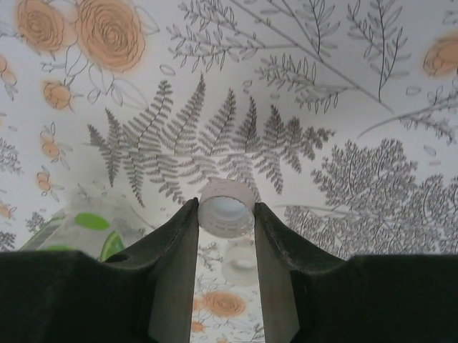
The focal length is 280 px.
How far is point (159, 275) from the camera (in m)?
0.07
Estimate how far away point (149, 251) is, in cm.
8.0
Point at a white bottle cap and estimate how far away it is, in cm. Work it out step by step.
Location: (227, 200)
Edge pixels: (225, 237), (227, 179)
Apparent size = √((227 − 225)² + (237 − 179)²) = 58 px
Physical size ≈ 2.9 cm
Distance = focal length × physical size ÷ apparent size = 280 × 2.9 ÷ 58 = 14.0 cm
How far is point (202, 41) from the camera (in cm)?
15.0
